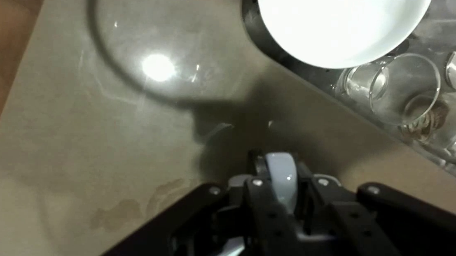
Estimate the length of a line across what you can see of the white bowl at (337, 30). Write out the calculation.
Actual span ≈ 13.2 cm
Edge pixels: (269, 31), (412, 31)
Span in the image = 412 - 269 = 143 px
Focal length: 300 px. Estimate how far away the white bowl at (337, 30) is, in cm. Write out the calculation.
Depth = focal length × actual span / span in the image = 300 × 13.2 / 143 = 27.7 cm
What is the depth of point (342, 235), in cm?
9.3
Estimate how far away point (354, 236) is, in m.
0.088
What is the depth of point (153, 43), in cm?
18.3
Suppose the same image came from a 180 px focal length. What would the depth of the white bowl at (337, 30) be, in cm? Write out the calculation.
Depth = focal length × actual span / span in the image = 180 × 13.2 / 143 = 16.6 cm
